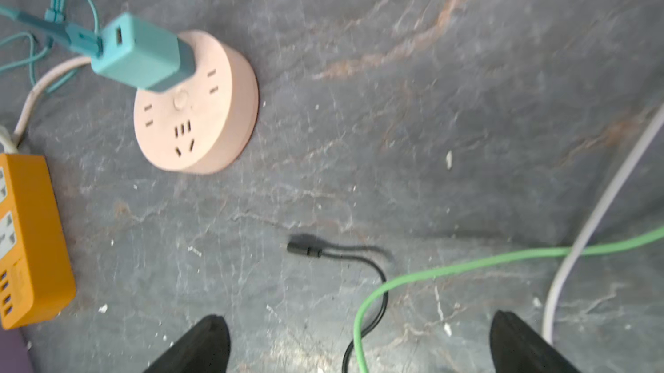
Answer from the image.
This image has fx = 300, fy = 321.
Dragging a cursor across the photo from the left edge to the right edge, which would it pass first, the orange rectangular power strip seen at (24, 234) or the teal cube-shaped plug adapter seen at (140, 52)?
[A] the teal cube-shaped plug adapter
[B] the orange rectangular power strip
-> [B] the orange rectangular power strip
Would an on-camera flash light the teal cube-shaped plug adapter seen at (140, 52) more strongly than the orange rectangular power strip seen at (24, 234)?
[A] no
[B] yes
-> [B] yes
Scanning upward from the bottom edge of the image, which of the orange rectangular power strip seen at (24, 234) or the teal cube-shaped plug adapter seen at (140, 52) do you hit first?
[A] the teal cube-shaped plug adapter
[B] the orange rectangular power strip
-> [B] the orange rectangular power strip
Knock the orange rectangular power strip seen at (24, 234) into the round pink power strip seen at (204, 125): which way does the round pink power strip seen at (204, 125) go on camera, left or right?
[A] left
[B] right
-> [B] right
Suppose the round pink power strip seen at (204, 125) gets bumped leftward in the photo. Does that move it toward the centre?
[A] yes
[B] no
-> [B] no
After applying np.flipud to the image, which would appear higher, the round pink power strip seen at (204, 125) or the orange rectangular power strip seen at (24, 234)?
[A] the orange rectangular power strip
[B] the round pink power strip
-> [A] the orange rectangular power strip
